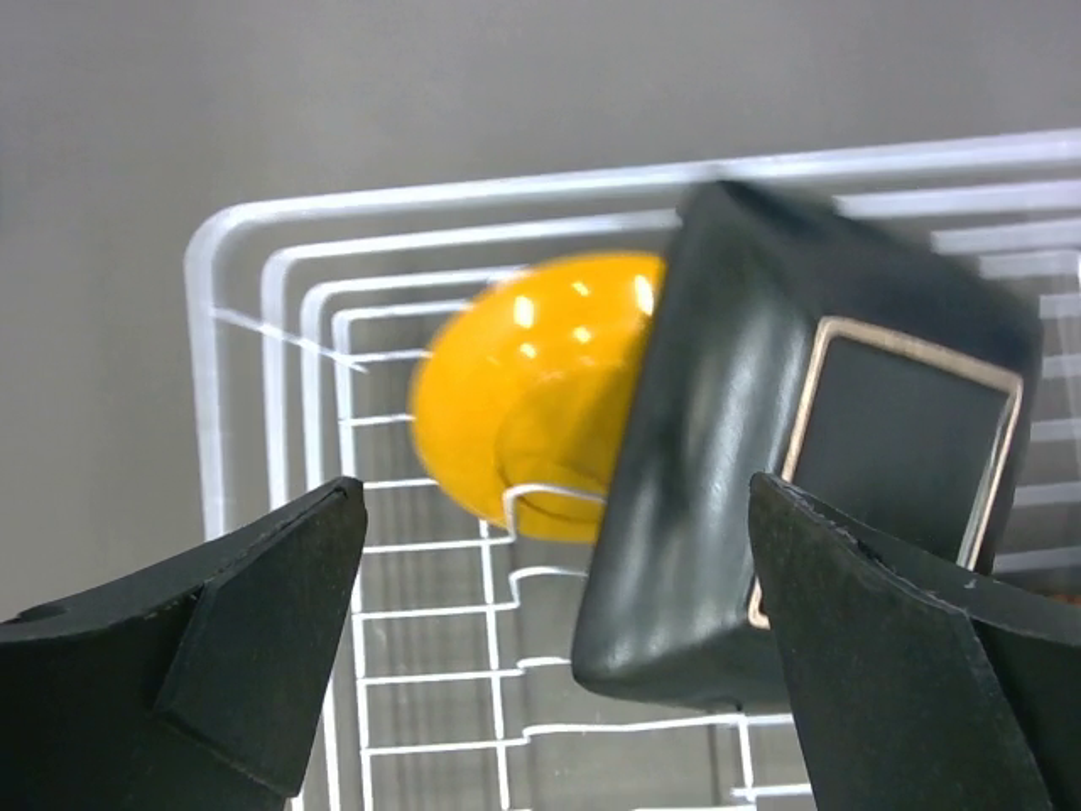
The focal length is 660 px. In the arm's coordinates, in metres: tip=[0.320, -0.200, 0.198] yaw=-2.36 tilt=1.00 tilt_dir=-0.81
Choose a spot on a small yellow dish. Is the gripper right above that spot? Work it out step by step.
Small yellow dish: pixel (524, 406)
Where the gripper would land: (549, 493)
Gap right in the picture ≈ -0.010 m
Gap up in the picture ≈ 0.031 m
Picture right, in the arm's axes = (cos(yaw), sin(yaw)) = (cos(-2.36), sin(-2.36)) = (-0.710, -0.704)
Picture up, in the arm's axes = (-sin(yaw), cos(yaw)) = (0.704, -0.710)
Move = gap right × picture right + gap up × picture up = -0.010 × (-0.710, -0.704) + 0.031 × (0.704, -0.710) = (0.029, -0.015) m
Goal = tip + move = (0.320, -0.200) + (0.029, -0.015) = (0.349, -0.215) m
Length of the move = √(0.029² + (-0.015)²) = 0.033 m
Lined up (within 0.02 m)? 0.033 ≥ 0.02, so no
